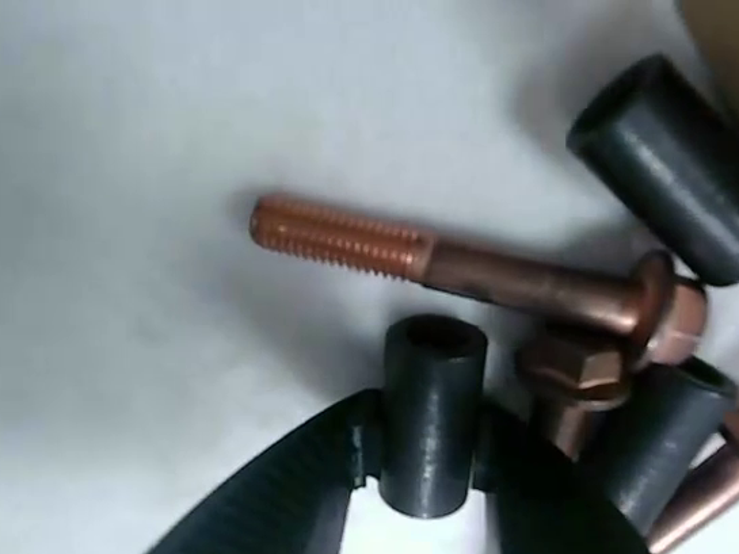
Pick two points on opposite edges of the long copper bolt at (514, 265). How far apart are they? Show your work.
Actual span ≈ 6.3 cm
Endpoints: (308, 200), (702, 326)
Apparent span = √((702 − 308)² + (326 − 200)²) = 414 px
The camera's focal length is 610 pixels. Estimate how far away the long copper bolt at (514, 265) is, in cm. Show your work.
Depth = focal length × actual span / apparent span = 610 × 6.3 / 414 = 9.3 cm
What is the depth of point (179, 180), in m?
0.096
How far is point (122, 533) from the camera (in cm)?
12.6
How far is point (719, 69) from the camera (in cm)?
8.6
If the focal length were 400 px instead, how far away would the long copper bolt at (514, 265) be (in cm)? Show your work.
Depth = focal length × actual span / apparent span = 400 × 6.3 / 414 = 6.1 cm
